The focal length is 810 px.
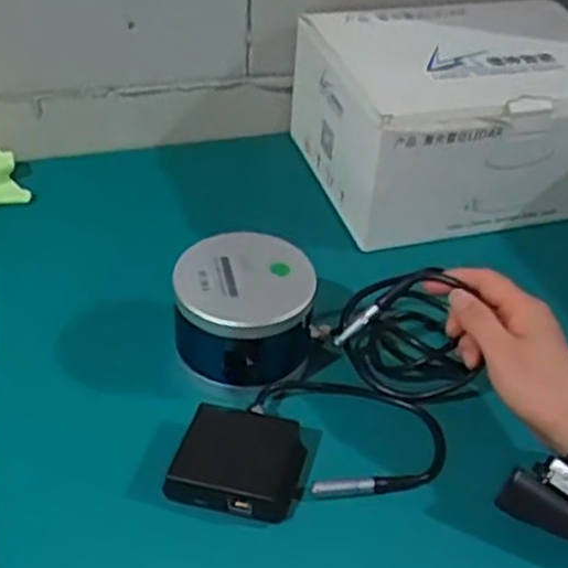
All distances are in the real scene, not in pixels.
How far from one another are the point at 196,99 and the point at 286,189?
0.132 m

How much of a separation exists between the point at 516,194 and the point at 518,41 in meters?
0.154

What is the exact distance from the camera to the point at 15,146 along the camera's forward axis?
828 mm

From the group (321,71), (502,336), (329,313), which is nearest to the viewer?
(502,336)

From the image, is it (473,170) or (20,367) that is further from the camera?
(473,170)

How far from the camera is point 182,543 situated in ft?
1.639

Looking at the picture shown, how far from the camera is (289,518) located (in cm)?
51.2

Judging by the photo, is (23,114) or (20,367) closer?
(20,367)

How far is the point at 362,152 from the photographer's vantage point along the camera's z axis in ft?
2.251

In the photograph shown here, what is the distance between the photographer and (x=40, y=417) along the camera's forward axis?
0.578 meters

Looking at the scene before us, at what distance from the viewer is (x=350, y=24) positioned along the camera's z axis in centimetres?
79.0

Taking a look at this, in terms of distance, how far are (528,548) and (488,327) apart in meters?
0.144

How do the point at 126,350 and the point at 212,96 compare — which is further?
the point at 212,96

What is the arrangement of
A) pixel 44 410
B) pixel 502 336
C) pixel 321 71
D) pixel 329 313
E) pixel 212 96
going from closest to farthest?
pixel 502 336, pixel 44 410, pixel 329 313, pixel 321 71, pixel 212 96

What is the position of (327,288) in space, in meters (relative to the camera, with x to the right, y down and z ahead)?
(0.036, 0.004, 0.681)

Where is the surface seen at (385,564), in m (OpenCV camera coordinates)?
(0.064, 0.177, 0.500)

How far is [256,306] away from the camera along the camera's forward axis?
1.815 feet

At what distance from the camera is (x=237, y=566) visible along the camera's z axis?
49.1 centimetres

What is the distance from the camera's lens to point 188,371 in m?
0.592

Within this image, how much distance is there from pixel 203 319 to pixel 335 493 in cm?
14.6

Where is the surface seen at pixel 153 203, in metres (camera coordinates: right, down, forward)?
(-0.121, -0.074, 0.770)

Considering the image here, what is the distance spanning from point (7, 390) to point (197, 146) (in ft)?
1.221

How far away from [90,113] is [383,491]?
0.494 meters
